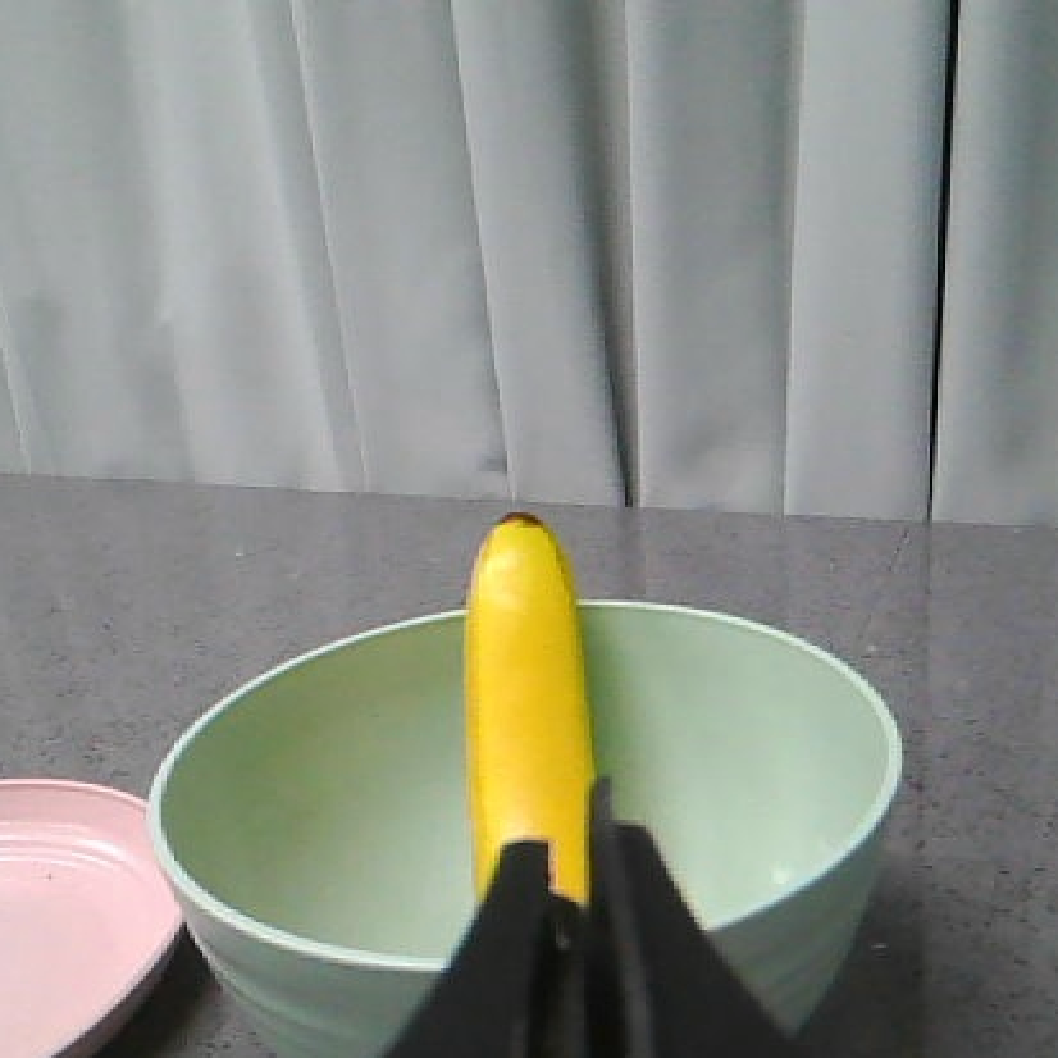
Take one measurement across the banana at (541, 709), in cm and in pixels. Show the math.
Physical span ≈ 3.9 cm
Endpoints: (467, 712), (590, 708)
Apparent span = √((590 - 467)² + (712 - 708)²) = 123 px
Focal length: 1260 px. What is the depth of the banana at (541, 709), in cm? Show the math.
Distance = focal length · physical span / apparent span = 1260 · 3.9 / 123 = 40.0 cm
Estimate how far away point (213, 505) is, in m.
0.93
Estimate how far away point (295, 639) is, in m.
0.68
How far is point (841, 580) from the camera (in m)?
0.71
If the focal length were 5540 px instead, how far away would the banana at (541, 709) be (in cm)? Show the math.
Distance = focal length · physical span / apparent span = 5540 · 3.9 / 123 = 175.7 cm
